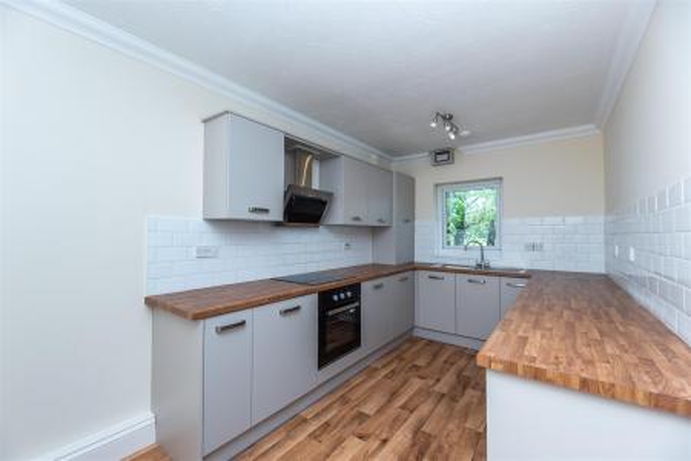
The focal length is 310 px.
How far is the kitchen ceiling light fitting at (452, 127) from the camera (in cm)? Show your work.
Opposite edges: (433, 114), (468, 135)
Physical size ≈ 37.5 cm
Apparent size = sqrt((468 - 433)^2 + (135 - 114)^2) = 41 px
Distance from the camera = focal length * physical size / apparent size = 310 * 37.5 / 41 = 283.5 cm
